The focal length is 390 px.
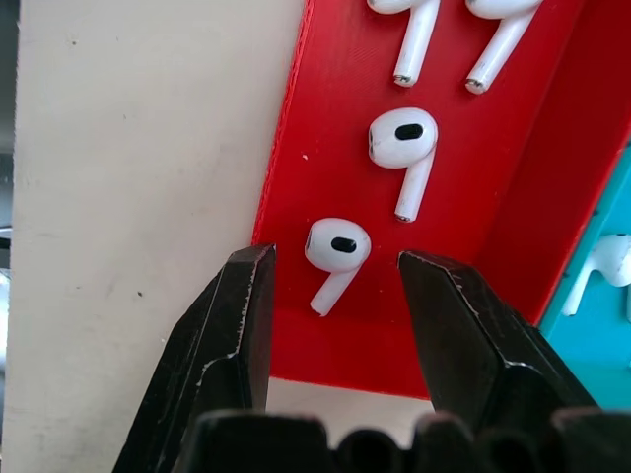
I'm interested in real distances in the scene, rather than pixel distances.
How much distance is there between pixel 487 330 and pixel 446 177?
57 mm

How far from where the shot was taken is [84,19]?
0.095 meters

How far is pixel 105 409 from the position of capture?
131 millimetres

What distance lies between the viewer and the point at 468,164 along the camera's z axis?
0.112 metres

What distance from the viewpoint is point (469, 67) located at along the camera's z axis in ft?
0.339

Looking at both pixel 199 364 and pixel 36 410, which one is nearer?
pixel 199 364

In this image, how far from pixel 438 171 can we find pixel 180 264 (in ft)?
0.263

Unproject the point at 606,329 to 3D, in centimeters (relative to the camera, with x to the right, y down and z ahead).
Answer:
(10.4, 3.3, 13.6)

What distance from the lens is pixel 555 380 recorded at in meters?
0.060

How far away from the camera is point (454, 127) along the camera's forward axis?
0.108 metres

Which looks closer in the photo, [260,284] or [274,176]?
[260,284]

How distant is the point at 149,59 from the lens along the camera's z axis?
0.099 m

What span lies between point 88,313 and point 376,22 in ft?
0.386

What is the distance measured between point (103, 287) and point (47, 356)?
32 mm

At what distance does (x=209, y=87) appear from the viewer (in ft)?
0.333

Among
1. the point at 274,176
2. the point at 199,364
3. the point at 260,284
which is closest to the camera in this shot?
the point at 199,364

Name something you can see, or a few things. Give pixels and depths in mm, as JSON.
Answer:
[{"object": "red tray", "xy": [532, 128], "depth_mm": 110}, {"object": "earbuds", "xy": [337, 249], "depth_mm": 105}]

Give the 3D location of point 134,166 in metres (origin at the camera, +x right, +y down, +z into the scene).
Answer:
(-0.048, -0.019, 0.106)
